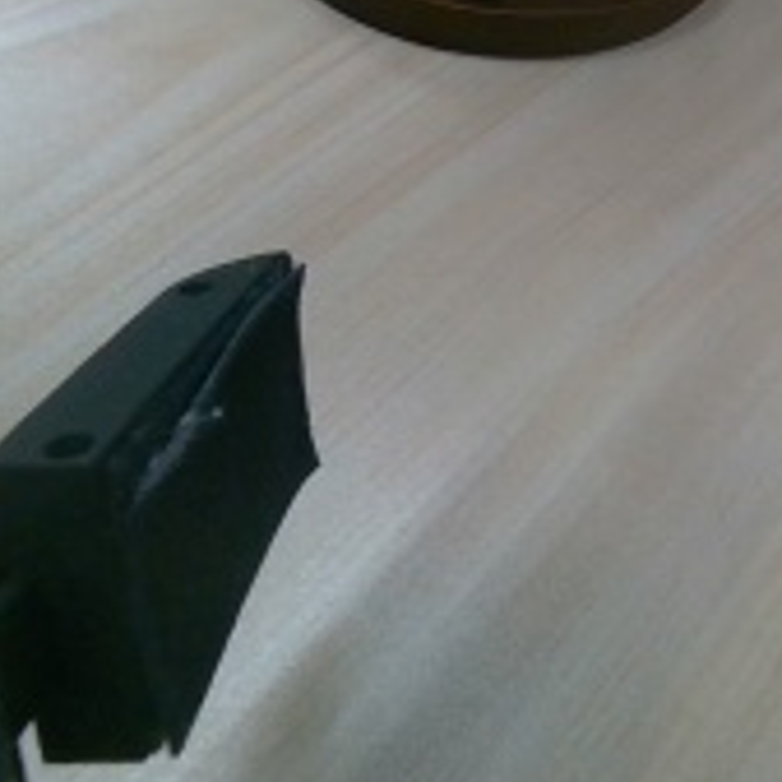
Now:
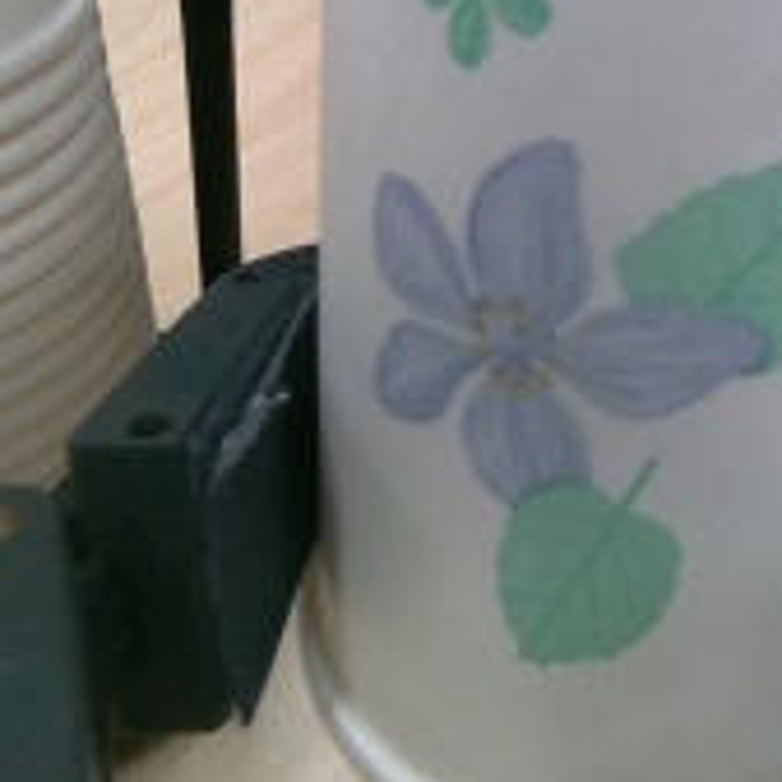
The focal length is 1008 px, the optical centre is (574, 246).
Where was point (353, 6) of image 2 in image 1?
out of view
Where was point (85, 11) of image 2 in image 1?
out of view
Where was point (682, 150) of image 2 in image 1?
out of view
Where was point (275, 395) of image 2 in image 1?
on the gripper
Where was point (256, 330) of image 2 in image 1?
on the gripper
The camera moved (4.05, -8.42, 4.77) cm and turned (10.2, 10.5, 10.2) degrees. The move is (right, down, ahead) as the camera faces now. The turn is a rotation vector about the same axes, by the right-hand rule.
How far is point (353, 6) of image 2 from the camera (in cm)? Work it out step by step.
In image 1: out of view, so can't triangulate
Depth ≈ 5.8 cm
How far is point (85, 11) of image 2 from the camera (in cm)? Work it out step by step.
In image 1: out of view, so can't triangulate
Depth ≈ 12.7 cm
